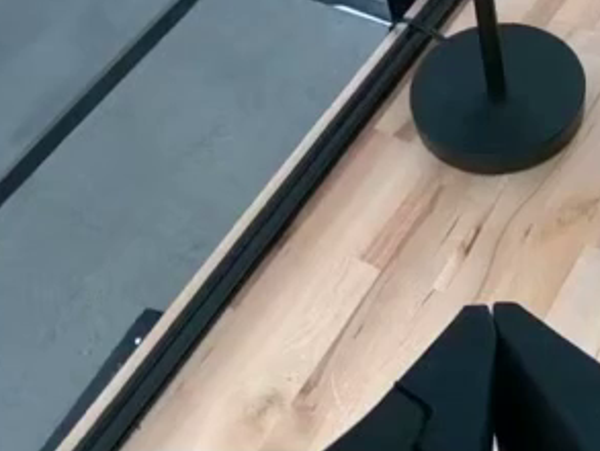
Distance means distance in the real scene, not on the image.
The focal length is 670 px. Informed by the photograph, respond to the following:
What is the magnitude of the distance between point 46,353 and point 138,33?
1.070 meters

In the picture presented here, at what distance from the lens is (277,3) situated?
7.036 ft

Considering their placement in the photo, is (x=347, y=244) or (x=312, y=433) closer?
(x=312, y=433)

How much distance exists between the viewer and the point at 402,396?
0.236 feet

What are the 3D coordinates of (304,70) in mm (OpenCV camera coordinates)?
(18, -446, 1946)

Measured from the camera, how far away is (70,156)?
2052 mm

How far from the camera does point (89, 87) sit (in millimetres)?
2190

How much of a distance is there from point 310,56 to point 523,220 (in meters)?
1.548

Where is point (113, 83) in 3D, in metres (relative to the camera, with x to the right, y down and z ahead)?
(-0.552, -0.434, 2.167)

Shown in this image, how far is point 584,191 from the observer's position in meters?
0.504

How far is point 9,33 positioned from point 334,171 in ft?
7.205

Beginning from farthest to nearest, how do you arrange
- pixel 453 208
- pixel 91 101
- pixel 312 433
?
1. pixel 91 101
2. pixel 453 208
3. pixel 312 433

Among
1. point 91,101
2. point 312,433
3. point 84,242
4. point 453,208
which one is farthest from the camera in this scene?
point 91,101

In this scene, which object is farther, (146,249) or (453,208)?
(146,249)

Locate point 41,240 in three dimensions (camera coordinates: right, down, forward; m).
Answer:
(-0.664, 0.040, 1.914)

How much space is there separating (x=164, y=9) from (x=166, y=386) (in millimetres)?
1963

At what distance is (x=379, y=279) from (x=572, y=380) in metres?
0.455

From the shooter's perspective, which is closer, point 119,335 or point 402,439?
point 402,439

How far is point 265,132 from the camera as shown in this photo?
186.8 cm

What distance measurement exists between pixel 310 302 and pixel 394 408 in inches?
18.45

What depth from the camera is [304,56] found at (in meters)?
1.978

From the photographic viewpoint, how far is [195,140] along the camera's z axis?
1935 millimetres

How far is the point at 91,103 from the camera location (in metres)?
2.146
